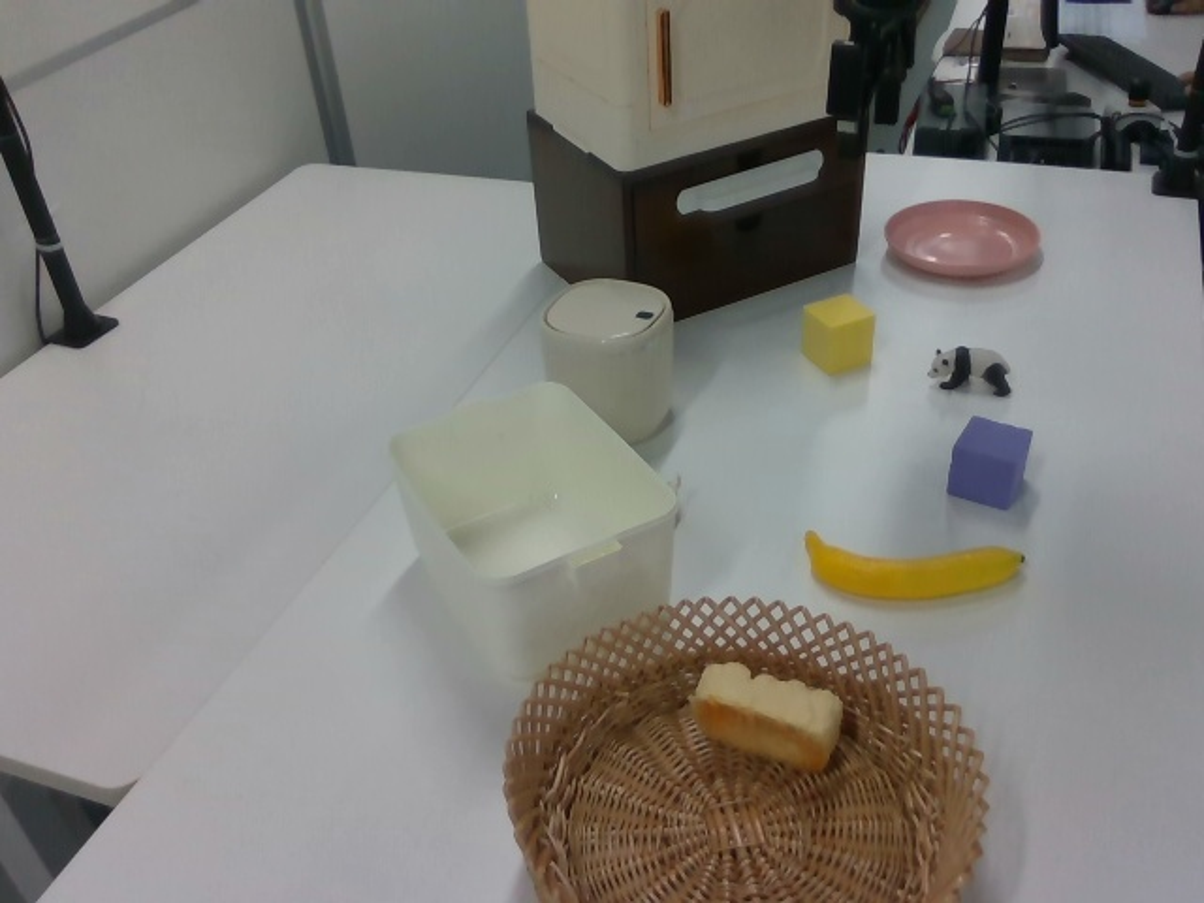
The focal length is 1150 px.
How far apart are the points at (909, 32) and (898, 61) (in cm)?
3.7
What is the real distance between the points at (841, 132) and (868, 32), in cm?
8.3
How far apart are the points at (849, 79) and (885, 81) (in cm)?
12.2
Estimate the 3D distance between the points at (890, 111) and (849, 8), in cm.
13.8
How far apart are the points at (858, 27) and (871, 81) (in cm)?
4.6
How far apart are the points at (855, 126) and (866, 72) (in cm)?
4.7
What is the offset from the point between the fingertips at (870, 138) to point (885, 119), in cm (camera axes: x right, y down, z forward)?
2.1, -2.5, 2.8
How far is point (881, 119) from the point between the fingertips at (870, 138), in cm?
4.3
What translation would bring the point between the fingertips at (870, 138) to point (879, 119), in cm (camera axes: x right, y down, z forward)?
1.6, -2.6, 3.1
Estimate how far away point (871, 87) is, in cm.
97.6
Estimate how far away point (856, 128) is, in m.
0.991
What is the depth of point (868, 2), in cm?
94.5
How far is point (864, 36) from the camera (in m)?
0.962
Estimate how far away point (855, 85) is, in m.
0.952
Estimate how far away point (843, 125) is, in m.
0.992
